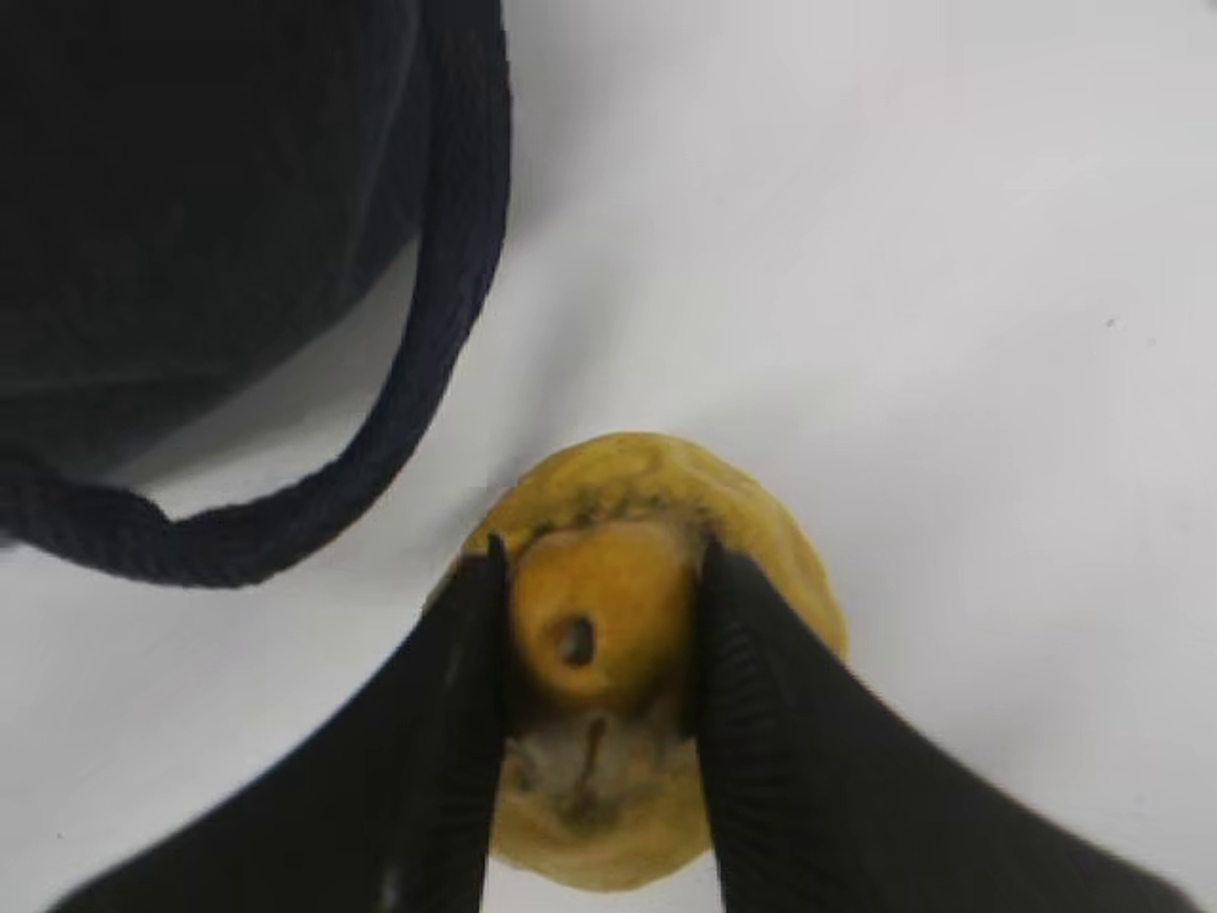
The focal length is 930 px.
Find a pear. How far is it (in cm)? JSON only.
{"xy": [628, 763], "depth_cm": 10.7}
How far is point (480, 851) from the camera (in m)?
0.095
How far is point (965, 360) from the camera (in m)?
0.277
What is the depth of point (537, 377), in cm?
26.0
